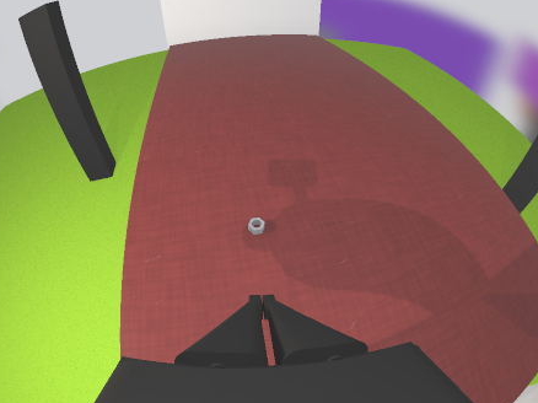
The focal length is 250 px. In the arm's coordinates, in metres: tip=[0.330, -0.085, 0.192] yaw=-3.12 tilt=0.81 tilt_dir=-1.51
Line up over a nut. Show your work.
Nut: pixel (256, 223)
Going straight down, the gripper lands at: (258, 343)
Offset right in the image ≈ 0.003 m
Offset up in the image ≈ 0.155 m
Image right, in the arm's axes = (cos(yaw), sin(yaw)) = (cos(-3.12), sin(-3.12)) = (-1.000, -0.022)
Image up, in the arm's axes = (-sin(yaw), cos(yaw)) = (0.022, -1.000)
Move = offset right * image right + offset up * image up = 0.003 * (-1.000, -0.022) + 0.155 * (0.022, -1.000) = (0.000, -0.155) m
Goal = tip + move = (0.330, -0.085) + (0.000, -0.155) = (0.330, -0.240) m
Length of the move = sqrt(0.000^2 + (-0.155)^2) = 0.155 m
Lined up before the move (within 0.02 m)? 0.155 >= 0.02, so no
